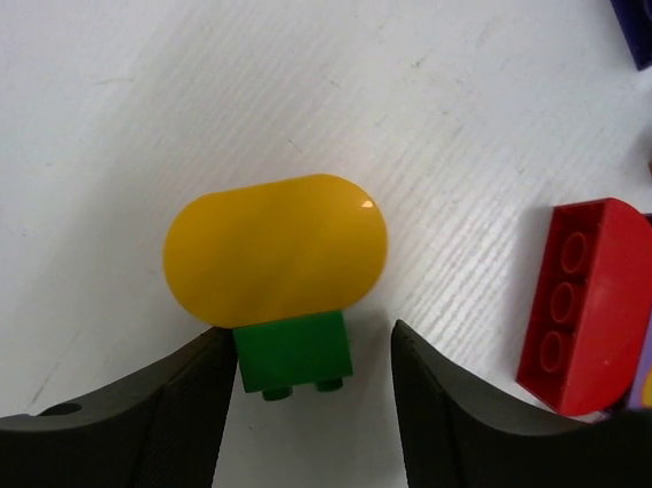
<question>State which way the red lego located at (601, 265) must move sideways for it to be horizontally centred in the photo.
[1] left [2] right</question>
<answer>[1] left</answer>
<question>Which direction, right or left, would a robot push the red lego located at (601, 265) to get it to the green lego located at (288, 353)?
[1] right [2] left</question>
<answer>[2] left</answer>
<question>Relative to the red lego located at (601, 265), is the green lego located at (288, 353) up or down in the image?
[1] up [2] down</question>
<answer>[2] down</answer>
